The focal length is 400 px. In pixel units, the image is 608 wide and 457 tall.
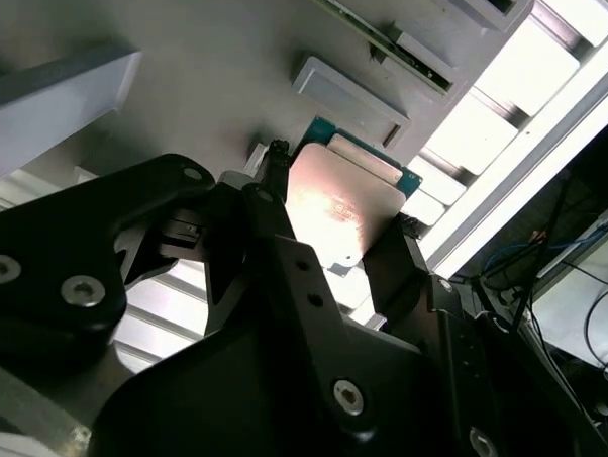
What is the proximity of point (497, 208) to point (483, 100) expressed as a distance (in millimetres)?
67

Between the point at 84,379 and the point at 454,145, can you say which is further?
the point at 454,145

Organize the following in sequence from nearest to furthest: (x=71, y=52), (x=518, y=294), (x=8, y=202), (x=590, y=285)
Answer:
(x=71, y=52) < (x=8, y=202) < (x=590, y=285) < (x=518, y=294)

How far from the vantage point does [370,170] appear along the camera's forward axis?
0.451 ft

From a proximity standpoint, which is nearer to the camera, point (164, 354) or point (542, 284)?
point (164, 354)

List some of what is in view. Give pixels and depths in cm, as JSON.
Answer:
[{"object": "cpu", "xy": [339, 204], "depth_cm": 14.2}]

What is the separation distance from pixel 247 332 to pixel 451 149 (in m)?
0.179

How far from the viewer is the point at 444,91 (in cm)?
17.0

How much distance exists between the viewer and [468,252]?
25.3 cm

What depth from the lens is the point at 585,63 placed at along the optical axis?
19.2cm

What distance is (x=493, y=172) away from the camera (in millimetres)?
224

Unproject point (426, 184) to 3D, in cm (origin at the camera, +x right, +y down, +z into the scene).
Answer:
(7.0, -2.5, 22.9)

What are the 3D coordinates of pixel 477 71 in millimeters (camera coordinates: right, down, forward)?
(82, -74, 188)

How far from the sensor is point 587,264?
1.117 m

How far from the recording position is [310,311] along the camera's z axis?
0.075m

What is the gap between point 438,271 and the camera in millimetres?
261

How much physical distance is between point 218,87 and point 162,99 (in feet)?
0.097

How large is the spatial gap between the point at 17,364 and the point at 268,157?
0.096 m
